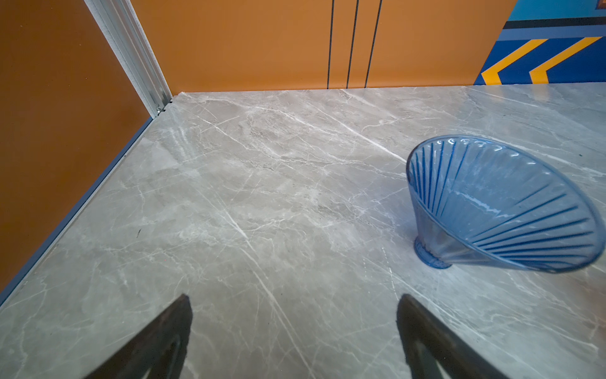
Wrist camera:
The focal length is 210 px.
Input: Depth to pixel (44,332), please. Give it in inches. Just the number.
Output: 6.3
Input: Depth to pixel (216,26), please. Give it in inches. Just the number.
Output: 14.0
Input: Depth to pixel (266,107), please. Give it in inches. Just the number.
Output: 14.0
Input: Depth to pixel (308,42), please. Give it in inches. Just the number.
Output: 14.5
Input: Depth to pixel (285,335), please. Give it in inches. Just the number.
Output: 5.9
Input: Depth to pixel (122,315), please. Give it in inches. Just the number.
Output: 6.5
